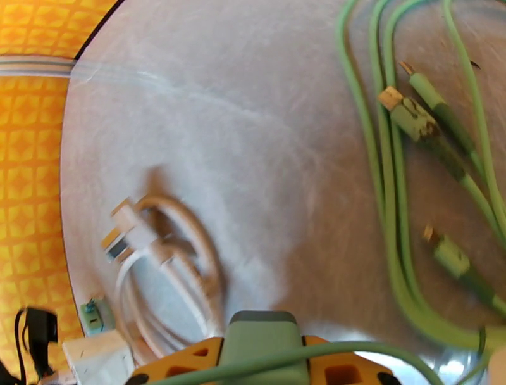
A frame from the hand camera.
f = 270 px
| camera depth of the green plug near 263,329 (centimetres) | 8 |
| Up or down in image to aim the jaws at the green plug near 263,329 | up |
